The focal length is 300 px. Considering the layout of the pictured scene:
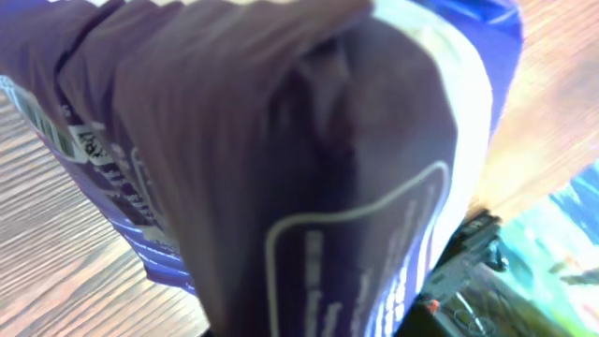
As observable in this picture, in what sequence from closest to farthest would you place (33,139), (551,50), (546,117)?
1. (33,139)
2. (551,50)
3. (546,117)

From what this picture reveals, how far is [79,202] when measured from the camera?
0.545 ft

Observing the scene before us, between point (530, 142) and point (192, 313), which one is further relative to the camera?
point (530, 142)

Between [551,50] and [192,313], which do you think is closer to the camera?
[192,313]

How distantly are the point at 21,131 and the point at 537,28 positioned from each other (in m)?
0.356

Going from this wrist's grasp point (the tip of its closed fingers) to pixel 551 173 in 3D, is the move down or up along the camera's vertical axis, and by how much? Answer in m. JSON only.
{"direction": "up", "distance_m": 0.027}

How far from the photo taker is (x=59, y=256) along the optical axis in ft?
0.575

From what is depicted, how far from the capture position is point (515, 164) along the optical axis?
32.4 cm

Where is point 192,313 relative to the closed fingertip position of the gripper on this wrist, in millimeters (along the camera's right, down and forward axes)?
(-82, 80, 143)

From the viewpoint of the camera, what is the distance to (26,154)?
0.147 meters

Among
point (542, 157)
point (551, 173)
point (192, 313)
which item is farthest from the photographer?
point (551, 173)

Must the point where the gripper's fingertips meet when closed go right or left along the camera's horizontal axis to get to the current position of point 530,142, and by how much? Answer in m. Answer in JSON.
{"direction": "right", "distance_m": 0.246}

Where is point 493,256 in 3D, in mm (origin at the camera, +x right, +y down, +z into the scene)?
(232, 106, 354)

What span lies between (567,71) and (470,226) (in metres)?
0.176

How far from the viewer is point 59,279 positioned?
18.2 centimetres

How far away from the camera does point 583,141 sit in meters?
0.360

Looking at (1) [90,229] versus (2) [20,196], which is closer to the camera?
(2) [20,196]

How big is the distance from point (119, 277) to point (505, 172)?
0.370 meters

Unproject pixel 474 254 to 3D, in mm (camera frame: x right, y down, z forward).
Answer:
(197, 96, 333)

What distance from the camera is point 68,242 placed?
0.174m

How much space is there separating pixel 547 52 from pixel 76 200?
372mm

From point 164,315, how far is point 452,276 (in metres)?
0.290

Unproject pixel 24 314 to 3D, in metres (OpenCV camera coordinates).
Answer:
(-0.165, 0.089, 0.183)

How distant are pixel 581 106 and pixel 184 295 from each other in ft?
1.419

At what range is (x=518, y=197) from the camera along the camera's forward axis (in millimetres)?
359

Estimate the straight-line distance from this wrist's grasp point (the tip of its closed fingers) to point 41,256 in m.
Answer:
0.165

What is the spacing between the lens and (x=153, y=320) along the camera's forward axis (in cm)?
22.5
